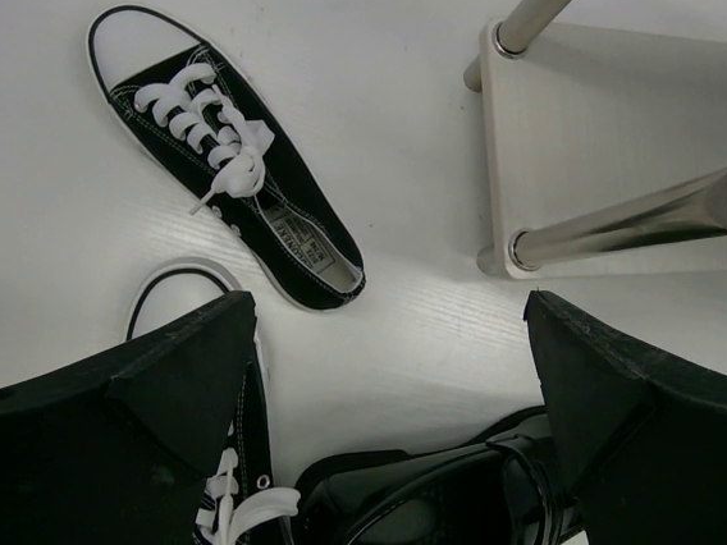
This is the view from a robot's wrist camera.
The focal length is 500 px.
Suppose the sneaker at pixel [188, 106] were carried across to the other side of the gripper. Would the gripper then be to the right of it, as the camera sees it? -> no
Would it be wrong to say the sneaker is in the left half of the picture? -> no
